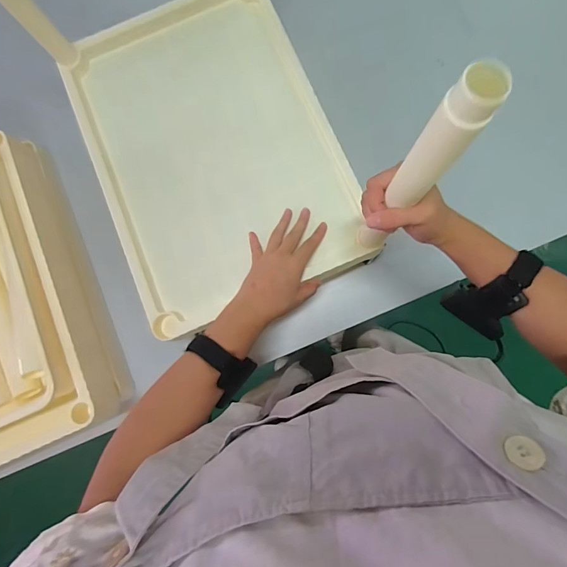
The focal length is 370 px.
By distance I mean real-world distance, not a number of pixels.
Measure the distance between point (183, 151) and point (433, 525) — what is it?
1.742 feet

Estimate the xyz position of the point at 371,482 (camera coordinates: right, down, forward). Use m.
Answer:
(0.046, 0.102, 0.193)

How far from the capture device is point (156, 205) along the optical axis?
1.775 ft

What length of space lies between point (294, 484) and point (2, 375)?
0.475 m

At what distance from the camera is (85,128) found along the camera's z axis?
0.551 metres

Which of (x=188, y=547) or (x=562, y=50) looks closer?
(x=188, y=547)

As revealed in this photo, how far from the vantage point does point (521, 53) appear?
1076 millimetres

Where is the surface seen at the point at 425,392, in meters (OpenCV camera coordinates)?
(0.088, 0.068, 0.230)

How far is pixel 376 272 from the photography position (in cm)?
58.9

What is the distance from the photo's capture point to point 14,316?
0.509 meters

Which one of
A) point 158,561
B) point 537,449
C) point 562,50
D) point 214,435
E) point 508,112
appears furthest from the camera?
point 508,112

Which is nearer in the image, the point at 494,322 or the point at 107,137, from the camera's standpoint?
the point at 494,322

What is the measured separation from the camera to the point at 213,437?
0.303 metres

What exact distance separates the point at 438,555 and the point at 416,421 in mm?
69

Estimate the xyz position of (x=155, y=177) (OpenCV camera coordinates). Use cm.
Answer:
(-18.3, -15.4, 54.4)

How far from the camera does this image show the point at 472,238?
35.9cm

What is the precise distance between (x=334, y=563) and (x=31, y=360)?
0.473 metres

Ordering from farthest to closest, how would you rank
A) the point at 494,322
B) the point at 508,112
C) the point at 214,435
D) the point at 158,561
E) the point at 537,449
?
the point at 508,112, the point at 494,322, the point at 214,435, the point at 158,561, the point at 537,449

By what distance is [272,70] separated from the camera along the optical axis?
0.562 metres

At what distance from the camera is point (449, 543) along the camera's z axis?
0.520 feet

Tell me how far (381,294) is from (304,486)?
421 millimetres

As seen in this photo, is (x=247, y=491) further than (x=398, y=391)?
No

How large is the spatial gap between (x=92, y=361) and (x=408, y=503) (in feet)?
1.677
